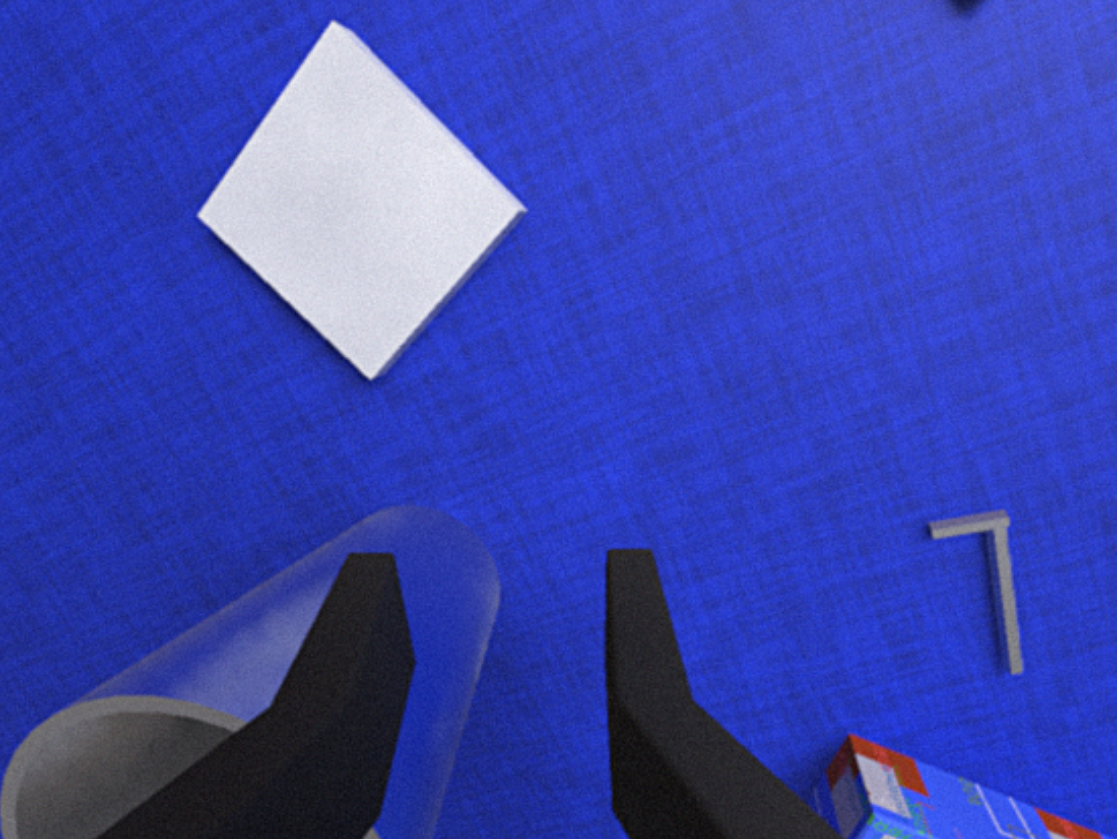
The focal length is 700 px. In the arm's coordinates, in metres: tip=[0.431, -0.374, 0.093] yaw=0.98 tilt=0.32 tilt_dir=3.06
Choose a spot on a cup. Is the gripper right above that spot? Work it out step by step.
Cup: at (238, 685)
Going straight down, the gripper lands at: (599, 412)
Error right in the image ~ -0.049 m
Error up in the image ~ -0.022 m
Image right, in the arm's axes = (cos(yaw), sin(yaw)) = (cos(0.98), sin(0.98)) = (0.557, 0.830)
Image up, in the arm's axes = (-sin(yaw), cos(yaw)) = (-0.830, 0.557)
Move = error right * image right + error up * image up = -0.049 * (0.557, 0.830) + (-0.022) * (-0.830, 0.557) = (-0.009, -0.053) m
Goal = tip + move = (0.431, -0.374) + (-0.009, -0.053) = (0.422, -0.427) m
Length of the move = sqrt((-0.009)**2 + (-0.053)**2) = 0.054 m
Lined up (within 0.02 m)? 0.054 >= 0.02, so no
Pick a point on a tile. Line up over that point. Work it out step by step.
Tile: at (360, 204)
Going straight down, the gripper lands at: (599, 412)
Error right in the image ~ -0.061 m
Error up in the image ~ 0.057 m
Image right, in the arm's axes = (cos(yaw), sin(yaw)) = (cos(0.98), sin(0.98)) = (0.557, 0.830)
Image up, in the arm's axes = (-sin(yaw), cos(yaw)) = (-0.830, 0.557)
Move = error right * image right + error up * image up = -0.061 * (0.557, 0.830) + 0.057 * (-0.830, 0.557) = (-0.081, -0.019) m
Goal = tip + move = (0.431, -0.374) + (-0.081, -0.019) = (0.350, -0.393) m
Length of the move = sqrt((-0.081)**2 + (-0.019)**2) = 0.083 m
Lined up before moving (within 0.02 m)? 0.083 >= 0.02, so no
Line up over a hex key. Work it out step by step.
Hex key: at (998, 575)
Going straight down, the gripper lands at: (599, 412)
Error right in the image ~ 0.111 m
Error up in the image ~ -0.041 m
Image right, in the arm's axes = (cos(yaw), sin(yaw)) = (cos(0.98), sin(0.98)) = (0.557, 0.830)
Image up, in the arm's axes = (-sin(yaw), cos(yaw)) = (-0.830, 0.557)
Move = error right * image right + error up * image up = 0.111 * (0.557, 0.830) + (-0.041) * (-0.830, 0.557) = (0.096, 0.069) m
Goal = tip + move = (0.431, -0.374) + (0.096, 0.069) = (0.527, -0.305) m
Length of the move = sqrt(0.096**2 + 0.069**2) = 0.118 m
Lined up before moving (within 0.02 m)? 0.118 >= 0.02, so no
